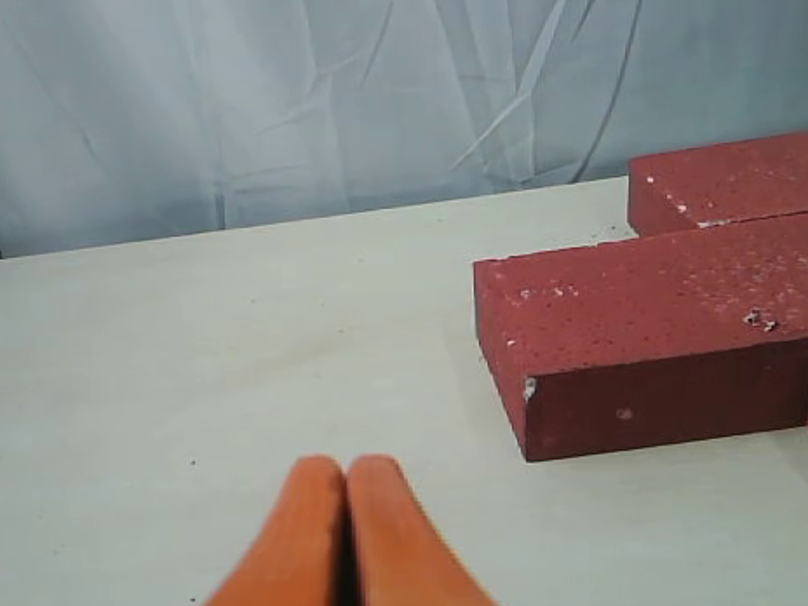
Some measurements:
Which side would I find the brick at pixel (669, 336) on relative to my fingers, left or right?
Right
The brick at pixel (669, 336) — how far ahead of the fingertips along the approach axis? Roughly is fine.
27 centimetres
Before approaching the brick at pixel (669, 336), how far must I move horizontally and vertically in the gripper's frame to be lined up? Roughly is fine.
Right by 15 centimetres, then down by 9 centimetres
